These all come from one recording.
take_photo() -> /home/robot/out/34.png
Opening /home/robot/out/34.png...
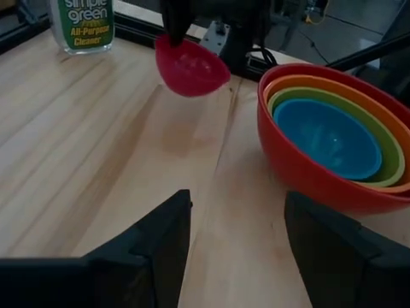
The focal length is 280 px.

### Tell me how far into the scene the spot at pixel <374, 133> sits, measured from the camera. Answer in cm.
Estimated at 39.5 cm.

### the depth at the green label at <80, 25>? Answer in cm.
Maybe 48.1 cm.

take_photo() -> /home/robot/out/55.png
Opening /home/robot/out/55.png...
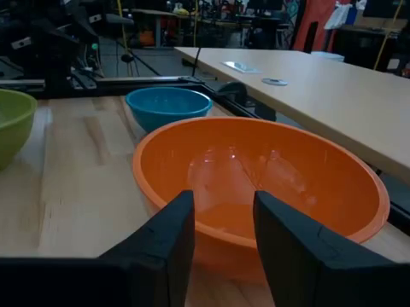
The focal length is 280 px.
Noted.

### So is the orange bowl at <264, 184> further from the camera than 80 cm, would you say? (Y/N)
N

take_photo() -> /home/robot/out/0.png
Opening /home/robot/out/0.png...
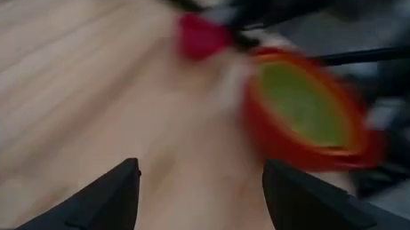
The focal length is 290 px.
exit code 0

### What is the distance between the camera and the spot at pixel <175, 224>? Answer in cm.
Somewhere near 36.2 cm.

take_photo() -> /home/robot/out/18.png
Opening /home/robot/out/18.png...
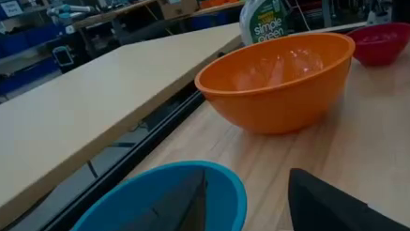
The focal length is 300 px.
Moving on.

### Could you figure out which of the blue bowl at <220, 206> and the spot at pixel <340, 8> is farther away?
the spot at pixel <340, 8>

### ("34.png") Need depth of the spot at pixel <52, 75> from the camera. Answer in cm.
About 45.7 cm from the camera.

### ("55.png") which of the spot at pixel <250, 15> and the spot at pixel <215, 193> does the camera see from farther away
That would be the spot at pixel <250, 15>.

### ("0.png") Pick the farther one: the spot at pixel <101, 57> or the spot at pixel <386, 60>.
The spot at pixel <386, 60> is further away.

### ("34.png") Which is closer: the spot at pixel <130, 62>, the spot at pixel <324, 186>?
That would be the spot at pixel <324, 186>.

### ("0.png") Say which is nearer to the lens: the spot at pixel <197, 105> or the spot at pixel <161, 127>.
The spot at pixel <161, 127>, it seems.

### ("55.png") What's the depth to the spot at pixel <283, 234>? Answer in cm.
The depth is 7.6 cm.

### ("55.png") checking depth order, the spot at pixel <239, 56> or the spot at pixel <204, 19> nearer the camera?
Looks like the spot at pixel <239, 56>.

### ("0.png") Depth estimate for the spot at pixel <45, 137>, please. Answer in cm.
It's 35.0 cm away.

